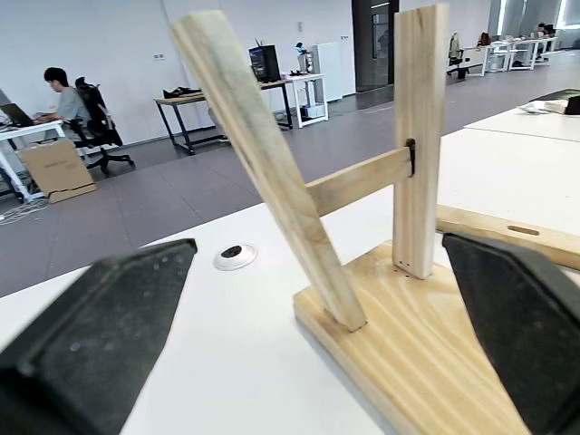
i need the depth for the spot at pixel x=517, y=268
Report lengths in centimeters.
Somewhere near 6.2 cm.
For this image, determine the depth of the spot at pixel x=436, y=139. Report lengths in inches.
Depth: 7.8 in.
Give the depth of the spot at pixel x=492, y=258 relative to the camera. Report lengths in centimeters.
About 7.0 cm from the camera.
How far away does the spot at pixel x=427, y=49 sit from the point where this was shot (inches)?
The spot at pixel x=427, y=49 sits about 6.7 in away.
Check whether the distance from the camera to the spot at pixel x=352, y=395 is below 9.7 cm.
No
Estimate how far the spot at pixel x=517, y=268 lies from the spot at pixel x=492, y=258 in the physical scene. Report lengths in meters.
0.008 m or so.
